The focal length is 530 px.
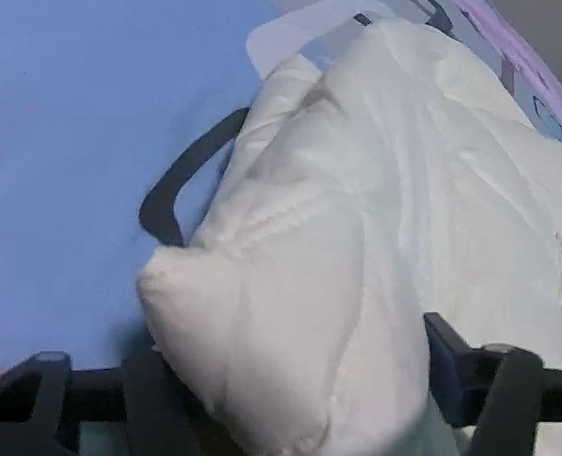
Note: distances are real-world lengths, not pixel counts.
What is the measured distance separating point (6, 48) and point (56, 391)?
0.470 feet

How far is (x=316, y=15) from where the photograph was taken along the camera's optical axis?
1.085 ft

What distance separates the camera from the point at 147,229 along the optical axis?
0.175m

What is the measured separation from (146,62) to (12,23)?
0.203 ft

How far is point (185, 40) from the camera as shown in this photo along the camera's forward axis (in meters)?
0.241

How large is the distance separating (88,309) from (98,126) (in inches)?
2.80

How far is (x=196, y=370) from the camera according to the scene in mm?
101

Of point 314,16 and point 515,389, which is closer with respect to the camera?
point 515,389

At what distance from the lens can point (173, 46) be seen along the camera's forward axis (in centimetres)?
23.4

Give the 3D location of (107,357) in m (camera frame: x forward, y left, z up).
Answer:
(0.143, 0.050, -0.037)

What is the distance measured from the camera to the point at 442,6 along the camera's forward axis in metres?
0.626

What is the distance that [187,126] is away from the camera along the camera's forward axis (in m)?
0.212

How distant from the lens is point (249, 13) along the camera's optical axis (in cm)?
29.1

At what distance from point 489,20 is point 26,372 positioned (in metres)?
0.946

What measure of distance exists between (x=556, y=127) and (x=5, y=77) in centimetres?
70.8

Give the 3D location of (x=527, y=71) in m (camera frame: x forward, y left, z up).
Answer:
(0.825, -0.424, 0.272)

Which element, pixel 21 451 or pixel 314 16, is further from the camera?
pixel 314 16

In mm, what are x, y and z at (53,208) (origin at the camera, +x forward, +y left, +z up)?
(157, 72, 5)

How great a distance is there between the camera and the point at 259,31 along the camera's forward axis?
0.284m

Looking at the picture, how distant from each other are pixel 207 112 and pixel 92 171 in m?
0.068
